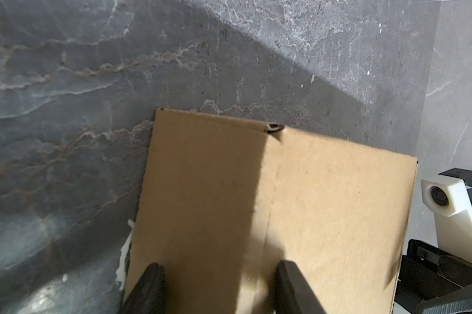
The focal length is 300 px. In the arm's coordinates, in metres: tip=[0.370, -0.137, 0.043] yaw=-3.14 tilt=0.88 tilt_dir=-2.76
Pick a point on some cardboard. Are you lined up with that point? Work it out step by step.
Cardboard: pixel (257, 192)
Going straight down, the gripper lands at: (220, 283)
Error right in the image ≈ -0.007 m, ignoring height (the point only appears right of the landing spot because of the viewpoint)
Error up in the image ≈ 0.036 m
Image right, in the arm's axes = (cos(yaw), sin(yaw)) = (cos(-3.14), sin(-3.14)) = (-1.000, -0.002)
Image up, in the arm's axes = (-sin(yaw), cos(yaw)) = (0.002, -1.000)
Move = error right × image right + error up × image up = -0.007 × (-1.000, -0.002) + 0.036 × (0.002, -1.000) = (0.007, -0.036) m
Target = tip + move = (0.370, -0.137) + (0.007, -0.036) = (0.377, -0.173) m
Distance to move = √(0.007² + (-0.036)²) = 0.037 m
Lined up (within 0.02 m)? 0.037 ≥ 0.02, so no
